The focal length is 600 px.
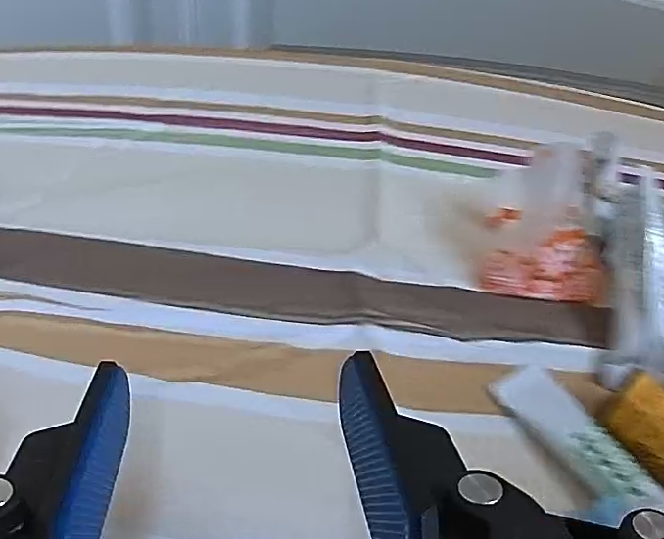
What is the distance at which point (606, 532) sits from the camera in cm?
7.9

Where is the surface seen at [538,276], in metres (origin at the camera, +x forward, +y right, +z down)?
(0.243, 0.087, 0.004)

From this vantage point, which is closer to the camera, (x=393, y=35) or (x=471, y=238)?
(x=471, y=238)

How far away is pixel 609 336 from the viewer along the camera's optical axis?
9.02 inches

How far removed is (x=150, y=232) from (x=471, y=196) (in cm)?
15.8

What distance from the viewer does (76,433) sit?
9.1cm

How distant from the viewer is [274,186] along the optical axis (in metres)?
0.288

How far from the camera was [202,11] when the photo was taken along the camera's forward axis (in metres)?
0.662

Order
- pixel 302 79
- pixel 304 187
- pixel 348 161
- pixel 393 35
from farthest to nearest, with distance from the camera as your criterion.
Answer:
pixel 393 35 → pixel 302 79 → pixel 348 161 → pixel 304 187

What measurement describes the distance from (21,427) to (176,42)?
61.1cm

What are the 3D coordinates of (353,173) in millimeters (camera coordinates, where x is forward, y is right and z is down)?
(302, 11, -48)

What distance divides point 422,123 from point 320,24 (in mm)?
393

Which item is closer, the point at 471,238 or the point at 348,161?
the point at 471,238

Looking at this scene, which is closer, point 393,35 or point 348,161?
point 348,161

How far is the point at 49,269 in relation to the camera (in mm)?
228

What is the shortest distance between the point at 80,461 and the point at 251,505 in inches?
3.50

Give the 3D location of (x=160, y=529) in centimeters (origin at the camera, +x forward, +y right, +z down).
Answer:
(15.3, -4.6, 7.4)

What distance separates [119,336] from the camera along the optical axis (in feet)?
0.675

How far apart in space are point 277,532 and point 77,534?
93 mm

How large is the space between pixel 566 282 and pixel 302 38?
54.9 centimetres

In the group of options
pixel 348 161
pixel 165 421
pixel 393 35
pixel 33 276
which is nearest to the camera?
pixel 165 421

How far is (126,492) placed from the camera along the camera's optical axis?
0.527ft

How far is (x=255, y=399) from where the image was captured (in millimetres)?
193
